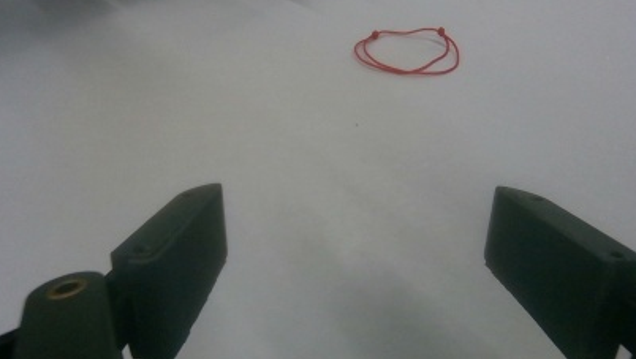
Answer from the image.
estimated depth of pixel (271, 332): 13 cm
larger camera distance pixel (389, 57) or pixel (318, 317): Pixel (389, 57)
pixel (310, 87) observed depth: 21 cm
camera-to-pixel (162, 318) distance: 7 cm
